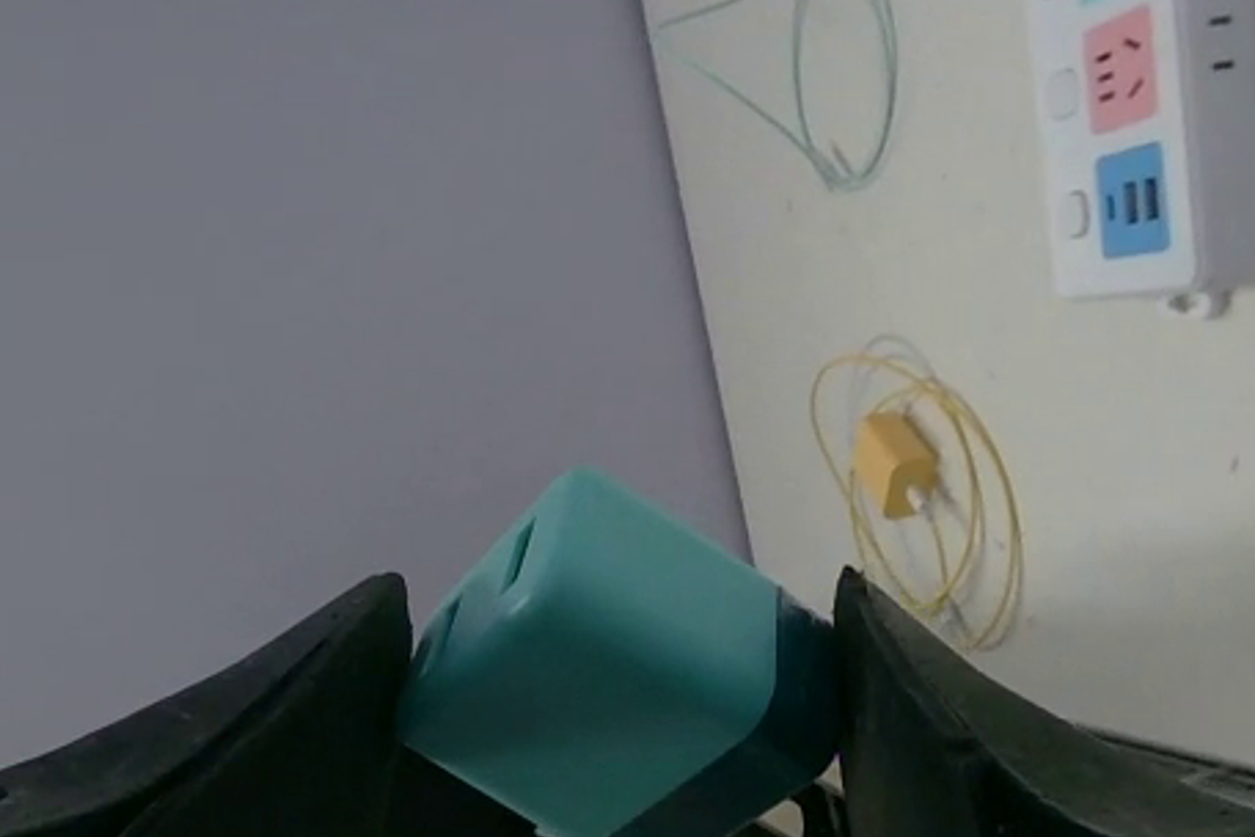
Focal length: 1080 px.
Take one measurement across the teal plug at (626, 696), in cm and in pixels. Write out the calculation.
Real span: about 4.4 cm
Edges: (540, 829), (723, 550)
Span in pixels = sqrt((723 - 540)^2 + (829 - 550)^2) = 334 px
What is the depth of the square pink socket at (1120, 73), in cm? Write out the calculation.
Real span: about 3.4 cm
Edges: (1116, 17), (1125, 124)
Span in pixels = sqrt((1125 - 1116)^2 + (124 - 17)^2) = 107 px
Distance = focal length * real span / span in pixels = 1080 * 3.4 / 107 = 34.3 cm
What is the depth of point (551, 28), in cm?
92.6
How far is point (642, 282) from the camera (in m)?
0.925
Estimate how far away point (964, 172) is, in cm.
50.0
